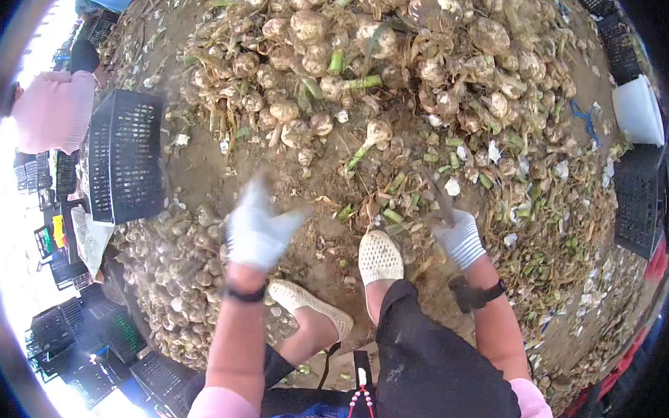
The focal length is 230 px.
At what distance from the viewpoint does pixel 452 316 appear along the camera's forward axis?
481 millimetres

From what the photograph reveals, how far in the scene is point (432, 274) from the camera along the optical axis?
464 millimetres

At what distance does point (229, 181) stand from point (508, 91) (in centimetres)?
66.6

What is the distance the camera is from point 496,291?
0.913 ft

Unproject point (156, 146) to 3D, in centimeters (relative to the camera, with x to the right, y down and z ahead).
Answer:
(-63.0, -21.5, 59.6)

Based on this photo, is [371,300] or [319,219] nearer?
[371,300]

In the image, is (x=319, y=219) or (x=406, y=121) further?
(x=319, y=219)

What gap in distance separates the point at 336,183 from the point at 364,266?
0.19 meters

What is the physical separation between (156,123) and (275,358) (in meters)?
0.82

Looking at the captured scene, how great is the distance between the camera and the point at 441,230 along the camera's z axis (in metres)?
0.34

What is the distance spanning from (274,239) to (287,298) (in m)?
0.30

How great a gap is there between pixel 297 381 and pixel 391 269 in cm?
64.2

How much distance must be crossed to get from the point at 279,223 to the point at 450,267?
1.300 ft

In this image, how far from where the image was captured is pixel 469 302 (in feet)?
1.05

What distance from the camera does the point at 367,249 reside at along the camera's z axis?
1.500ft

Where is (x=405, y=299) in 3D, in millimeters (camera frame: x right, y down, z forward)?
(102, 133, 301)

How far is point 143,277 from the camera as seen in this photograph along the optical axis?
0.53 metres

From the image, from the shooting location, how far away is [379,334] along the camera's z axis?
0.31 m

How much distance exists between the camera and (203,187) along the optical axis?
1.944 feet

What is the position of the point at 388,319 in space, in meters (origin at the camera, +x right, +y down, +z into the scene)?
(0.080, 0.166, 0.305)
